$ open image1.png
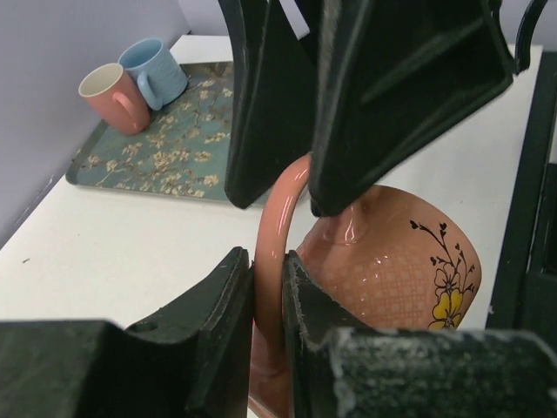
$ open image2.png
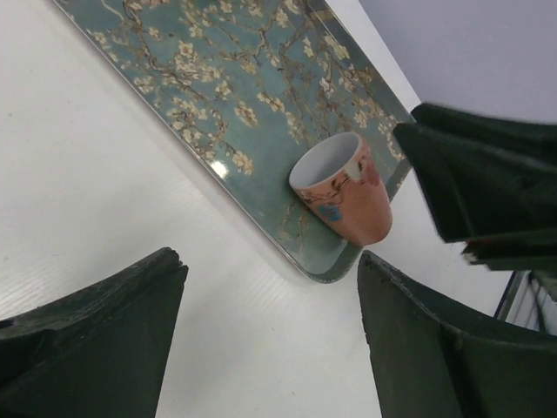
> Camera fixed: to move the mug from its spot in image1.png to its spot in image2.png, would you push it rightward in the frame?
yes
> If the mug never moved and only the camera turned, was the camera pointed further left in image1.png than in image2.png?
no
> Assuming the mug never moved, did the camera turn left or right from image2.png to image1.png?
right
